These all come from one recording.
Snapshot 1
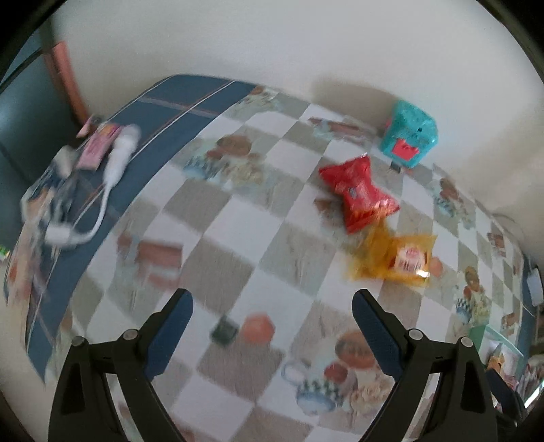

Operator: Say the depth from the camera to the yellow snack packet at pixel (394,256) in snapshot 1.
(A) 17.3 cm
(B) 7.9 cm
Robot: A
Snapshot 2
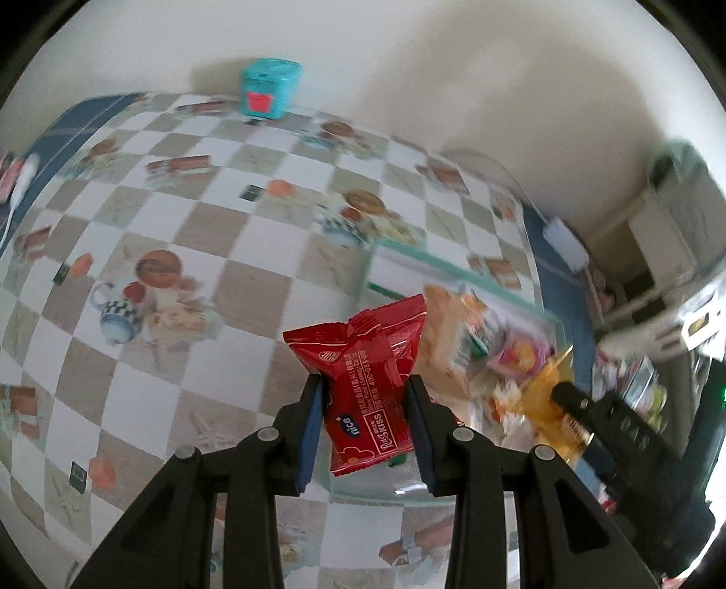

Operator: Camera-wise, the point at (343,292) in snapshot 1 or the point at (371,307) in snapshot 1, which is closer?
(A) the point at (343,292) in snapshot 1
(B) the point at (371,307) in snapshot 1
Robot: B
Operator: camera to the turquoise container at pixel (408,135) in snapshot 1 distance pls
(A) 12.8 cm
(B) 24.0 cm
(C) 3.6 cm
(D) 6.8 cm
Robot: B
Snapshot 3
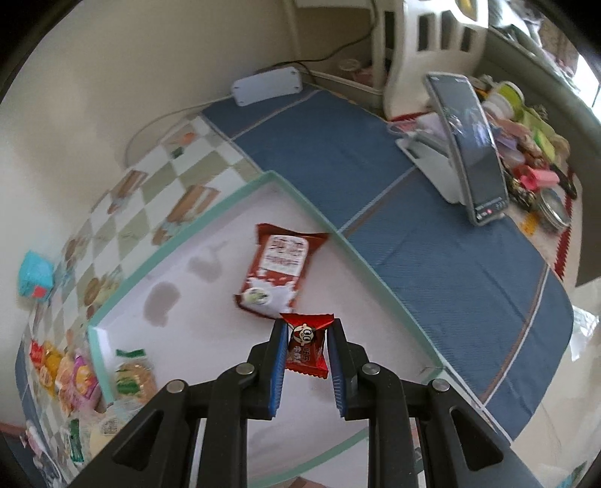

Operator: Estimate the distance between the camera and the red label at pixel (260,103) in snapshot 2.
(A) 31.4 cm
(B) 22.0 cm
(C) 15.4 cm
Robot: A
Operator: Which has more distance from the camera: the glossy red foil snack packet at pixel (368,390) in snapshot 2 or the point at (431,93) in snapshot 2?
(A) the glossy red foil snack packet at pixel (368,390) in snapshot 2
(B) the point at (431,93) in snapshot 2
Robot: B
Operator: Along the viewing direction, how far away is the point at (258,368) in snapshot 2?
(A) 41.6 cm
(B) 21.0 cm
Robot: B
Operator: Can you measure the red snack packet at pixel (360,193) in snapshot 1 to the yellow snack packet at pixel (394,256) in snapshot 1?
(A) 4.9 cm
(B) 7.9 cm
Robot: B
